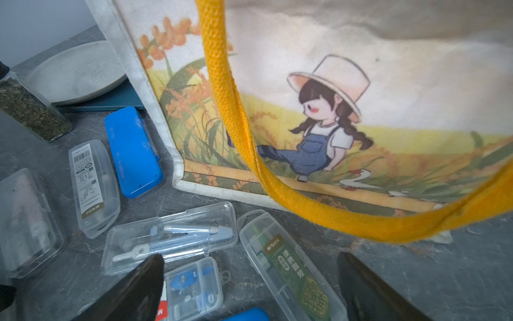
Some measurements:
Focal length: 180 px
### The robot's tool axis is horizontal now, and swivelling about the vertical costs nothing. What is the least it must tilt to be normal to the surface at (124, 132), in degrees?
88 degrees

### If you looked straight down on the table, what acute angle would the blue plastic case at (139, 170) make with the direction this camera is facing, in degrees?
33 degrees

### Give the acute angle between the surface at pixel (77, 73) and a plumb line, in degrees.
87 degrees

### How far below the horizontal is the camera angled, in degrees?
57 degrees

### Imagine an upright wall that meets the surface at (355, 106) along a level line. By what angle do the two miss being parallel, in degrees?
11 degrees

